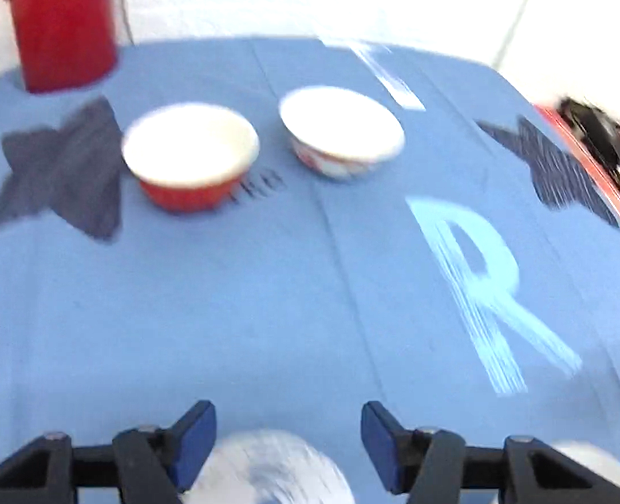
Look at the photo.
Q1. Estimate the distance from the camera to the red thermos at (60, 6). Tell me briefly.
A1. About 14.7 inches.

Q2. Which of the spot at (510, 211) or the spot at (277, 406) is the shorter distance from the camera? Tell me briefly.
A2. the spot at (277, 406)

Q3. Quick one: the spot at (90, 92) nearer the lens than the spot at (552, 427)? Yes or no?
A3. no

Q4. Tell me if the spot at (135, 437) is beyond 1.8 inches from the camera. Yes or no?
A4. yes

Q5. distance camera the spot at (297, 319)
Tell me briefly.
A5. 11.9 inches or so.

